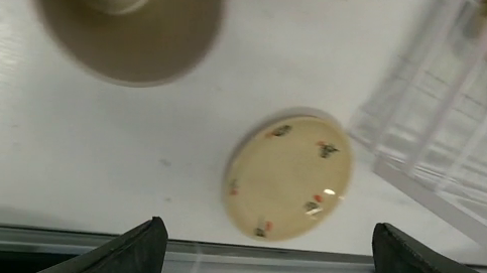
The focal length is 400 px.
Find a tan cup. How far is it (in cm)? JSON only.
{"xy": [131, 5], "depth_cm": 28.9}
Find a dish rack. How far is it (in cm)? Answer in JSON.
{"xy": [463, 181], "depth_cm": 59.3}
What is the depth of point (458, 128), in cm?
52.8
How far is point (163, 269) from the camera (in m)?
0.427
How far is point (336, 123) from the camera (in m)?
0.434
